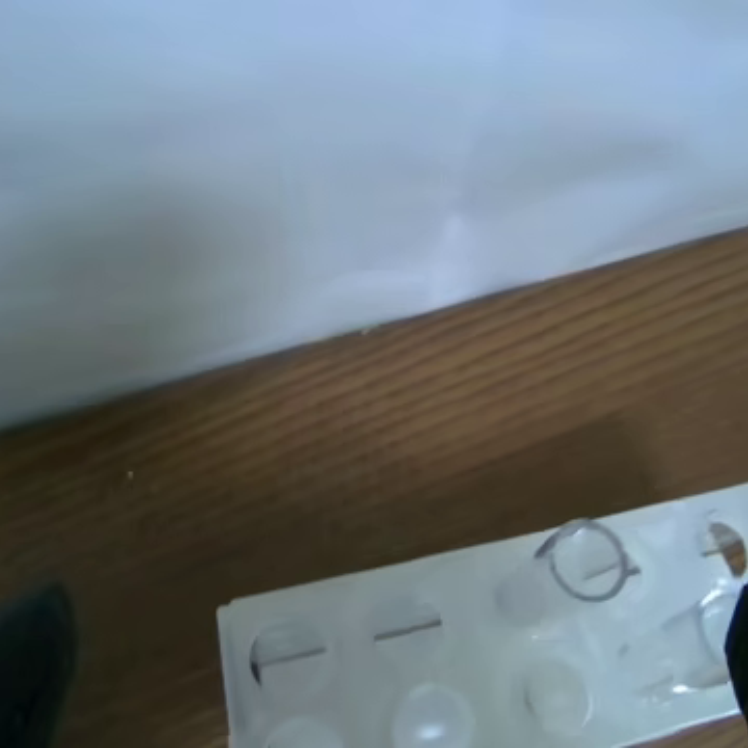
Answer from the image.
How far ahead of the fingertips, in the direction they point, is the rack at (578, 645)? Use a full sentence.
Along the gripper's pointing direction, the rack at (578, 645) lies ahead of the fingertips by 5.0 cm.

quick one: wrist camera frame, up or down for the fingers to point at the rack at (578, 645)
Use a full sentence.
For the fingers to point right at the rack at (578, 645), the wrist-cam view says move down.

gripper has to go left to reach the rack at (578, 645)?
no

